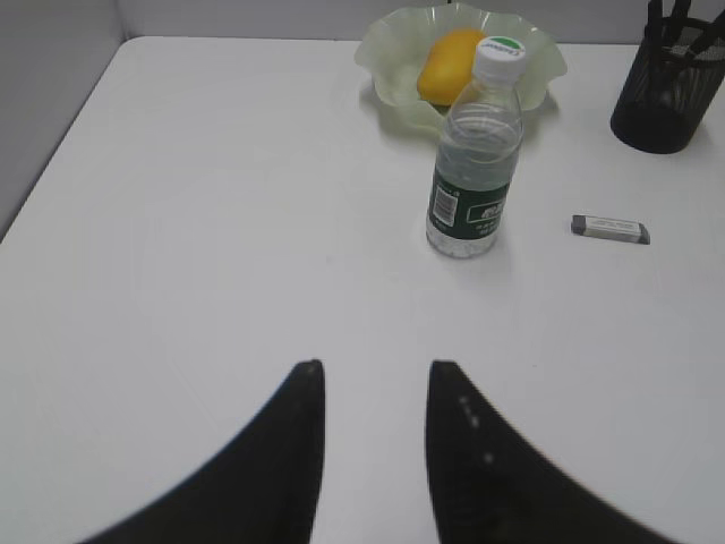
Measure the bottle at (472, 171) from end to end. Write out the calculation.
Physical size ≈ 17.2 cm
Edge pixels: (449, 255), (510, 38)
Apparent size = √((510 − 449)² + (255 − 38)²) = 225 px
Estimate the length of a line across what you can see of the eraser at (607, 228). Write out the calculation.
Physical size ≈ 6.3 cm
Edge pixels: (571, 224), (648, 234)
Apparent size = √((648 − 571)² + (234 − 224)²) = 78 px
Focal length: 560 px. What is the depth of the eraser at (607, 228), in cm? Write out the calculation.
Depth = focal length × physical size / apparent size = 560 × 6.3 / 78 = 45.2 cm
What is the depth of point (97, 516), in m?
0.324
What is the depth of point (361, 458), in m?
0.348
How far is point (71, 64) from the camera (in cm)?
56.5
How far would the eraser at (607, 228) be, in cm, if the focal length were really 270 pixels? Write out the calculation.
Depth = focal length × physical size / apparent size = 270 × 6.3 / 78 = 21.8 cm
